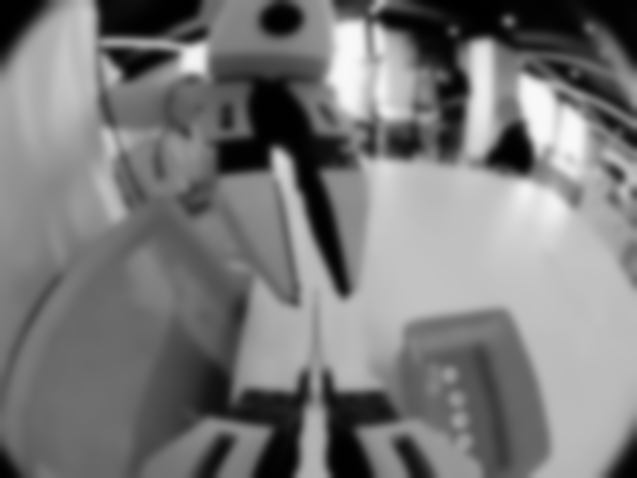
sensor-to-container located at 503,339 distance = 161 millimetres.
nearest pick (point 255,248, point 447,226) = Point 255,248.
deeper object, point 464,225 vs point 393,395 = Point 464,225.
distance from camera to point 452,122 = 1768 millimetres.
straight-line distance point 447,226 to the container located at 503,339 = 254 millimetres.
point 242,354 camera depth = 204 millimetres.
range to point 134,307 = 153 millimetres.
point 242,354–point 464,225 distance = 423 millimetres.
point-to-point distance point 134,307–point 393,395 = 247 millimetres.
